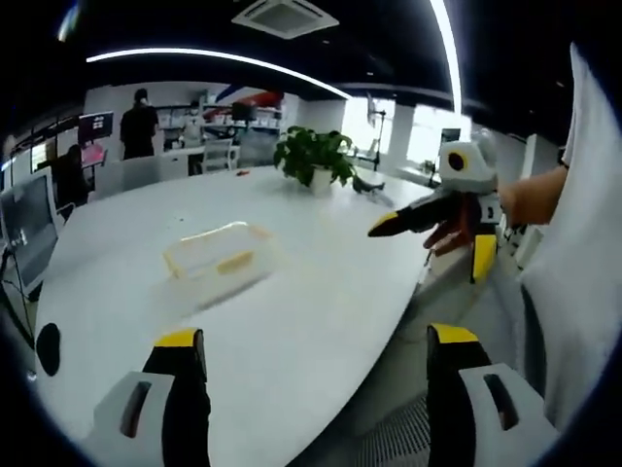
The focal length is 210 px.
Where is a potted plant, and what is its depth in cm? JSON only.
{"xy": [311, 156], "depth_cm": 77.2}
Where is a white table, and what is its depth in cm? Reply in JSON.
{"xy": [321, 292], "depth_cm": 35.1}
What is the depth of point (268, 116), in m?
5.223
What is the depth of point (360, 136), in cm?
531.8
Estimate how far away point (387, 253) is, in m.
0.503
